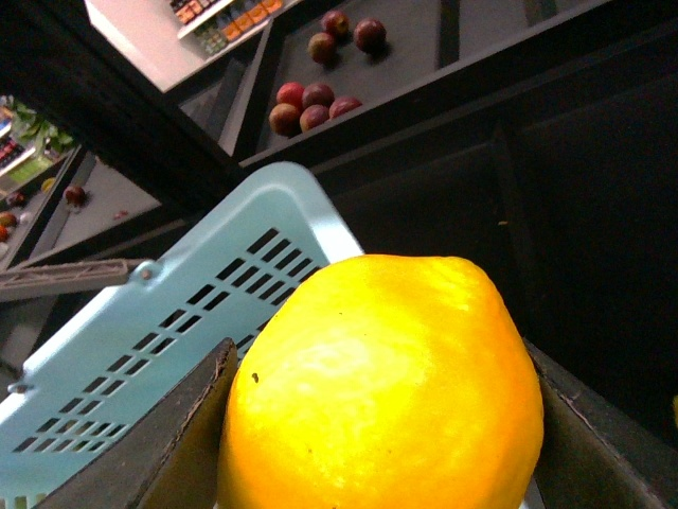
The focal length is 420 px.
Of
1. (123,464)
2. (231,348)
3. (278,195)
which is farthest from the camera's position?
(278,195)

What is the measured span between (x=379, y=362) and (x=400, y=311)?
1.1 cm

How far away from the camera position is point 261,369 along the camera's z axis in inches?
3.02

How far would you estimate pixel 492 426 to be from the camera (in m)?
0.07

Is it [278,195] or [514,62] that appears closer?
[278,195]

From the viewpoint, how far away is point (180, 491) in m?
0.07

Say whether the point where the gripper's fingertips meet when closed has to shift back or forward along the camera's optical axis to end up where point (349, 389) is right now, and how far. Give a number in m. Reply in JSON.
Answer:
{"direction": "back", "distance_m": 0.033}

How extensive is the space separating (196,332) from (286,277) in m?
0.08

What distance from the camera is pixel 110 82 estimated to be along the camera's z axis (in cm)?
71.5

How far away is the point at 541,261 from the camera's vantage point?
1.721 feet

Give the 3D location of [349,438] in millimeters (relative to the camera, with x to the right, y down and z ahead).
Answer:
(1, 27, 64)

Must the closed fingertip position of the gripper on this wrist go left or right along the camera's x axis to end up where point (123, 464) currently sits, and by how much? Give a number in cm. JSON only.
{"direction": "left", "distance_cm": 3.9}

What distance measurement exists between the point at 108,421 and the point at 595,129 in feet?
2.26

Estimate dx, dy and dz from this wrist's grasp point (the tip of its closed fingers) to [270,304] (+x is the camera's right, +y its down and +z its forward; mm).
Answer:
(-61, 13, 229)

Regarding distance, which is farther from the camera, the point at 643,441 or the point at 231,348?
the point at 231,348

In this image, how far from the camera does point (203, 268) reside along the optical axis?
0.911 feet

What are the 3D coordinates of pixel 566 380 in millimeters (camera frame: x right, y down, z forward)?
(43, 23, 79)

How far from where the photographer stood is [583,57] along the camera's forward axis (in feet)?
1.98

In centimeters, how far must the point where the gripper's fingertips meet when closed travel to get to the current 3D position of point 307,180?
15.3

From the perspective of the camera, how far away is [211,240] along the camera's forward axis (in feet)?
0.87

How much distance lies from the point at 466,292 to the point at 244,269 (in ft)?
0.74

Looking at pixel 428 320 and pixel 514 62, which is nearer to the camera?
pixel 428 320

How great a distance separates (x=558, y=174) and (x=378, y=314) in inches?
24.11

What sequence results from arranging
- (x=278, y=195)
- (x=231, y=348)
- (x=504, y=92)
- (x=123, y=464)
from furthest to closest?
(x=504, y=92) > (x=278, y=195) > (x=231, y=348) > (x=123, y=464)

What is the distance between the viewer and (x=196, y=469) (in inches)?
2.81

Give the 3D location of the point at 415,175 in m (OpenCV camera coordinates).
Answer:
(0.134, -0.147, 0.739)

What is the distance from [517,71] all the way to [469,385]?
768 millimetres
